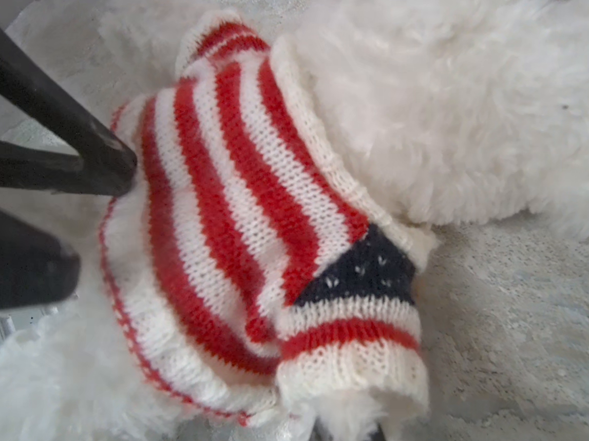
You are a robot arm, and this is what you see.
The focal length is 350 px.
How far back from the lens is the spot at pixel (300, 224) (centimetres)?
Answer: 10.0
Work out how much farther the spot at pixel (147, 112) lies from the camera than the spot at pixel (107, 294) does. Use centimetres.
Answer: 2.5
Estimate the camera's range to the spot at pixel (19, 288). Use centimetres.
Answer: 8.1
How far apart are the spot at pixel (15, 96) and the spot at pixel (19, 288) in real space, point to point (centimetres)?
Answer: 5.3
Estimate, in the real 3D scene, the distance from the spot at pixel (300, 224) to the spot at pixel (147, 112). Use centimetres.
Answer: 7.6
